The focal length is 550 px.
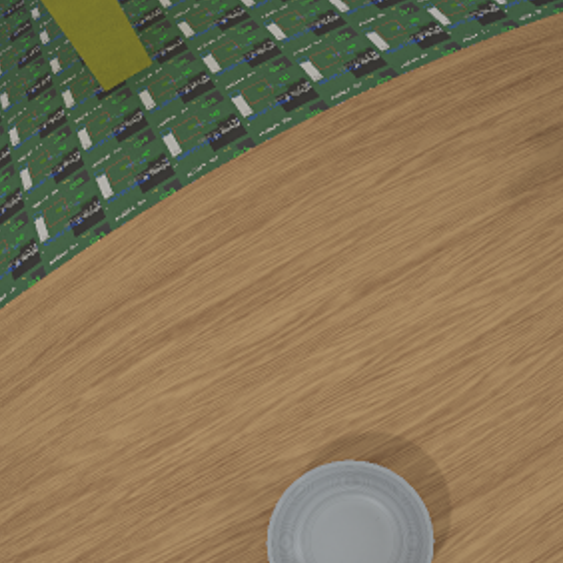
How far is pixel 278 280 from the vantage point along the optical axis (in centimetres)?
38.9

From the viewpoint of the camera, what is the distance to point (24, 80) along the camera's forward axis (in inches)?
73.25

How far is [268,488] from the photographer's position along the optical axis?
33.5cm

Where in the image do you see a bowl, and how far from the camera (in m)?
[350,542], 0.309 m

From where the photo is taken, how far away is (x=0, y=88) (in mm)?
1882
